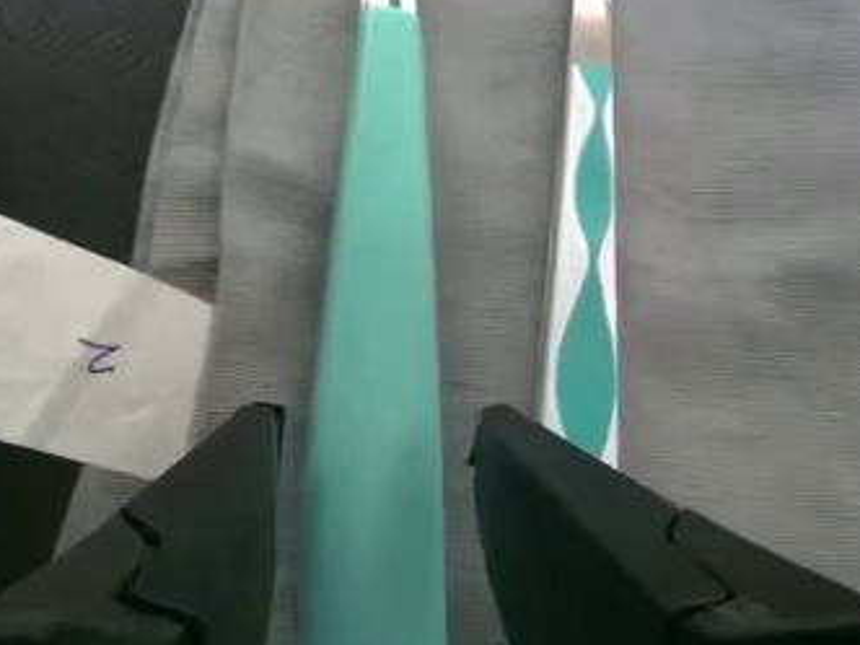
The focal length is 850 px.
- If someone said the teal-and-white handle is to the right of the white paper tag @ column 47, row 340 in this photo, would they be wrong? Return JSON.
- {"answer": "no"}
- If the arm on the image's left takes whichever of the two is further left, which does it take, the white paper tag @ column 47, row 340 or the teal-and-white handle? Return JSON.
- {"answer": "the white paper tag"}
